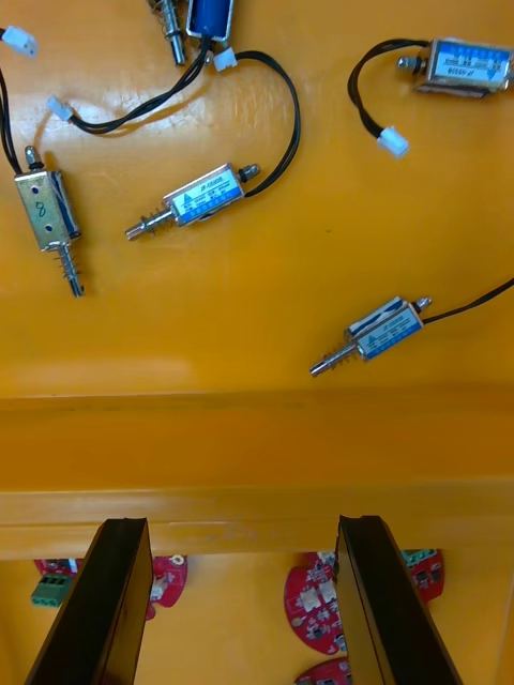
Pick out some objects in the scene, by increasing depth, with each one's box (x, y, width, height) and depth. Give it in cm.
1. small metal solenoid: [397, 39, 117, 59]; 15.0 cm
2. small metal solenoid: [15, 147, 69, 149]; 16.3 cm
3. small metal solenoid: [125, 164, 135, 77]; 16.5 cm
4. small metal solenoid: [311, 296, 121, 81]; 18.0 cm
5. red circuit board: [34, 554, 153, 66]; 21.7 cm
6. red circuit board: [284, 552, 62, 104]; 21.8 cm
7. red circuit board: [403, 549, 41, 54]; 23.0 cm
8. red circuit board: [294, 657, 58, 28]; 25.3 cm

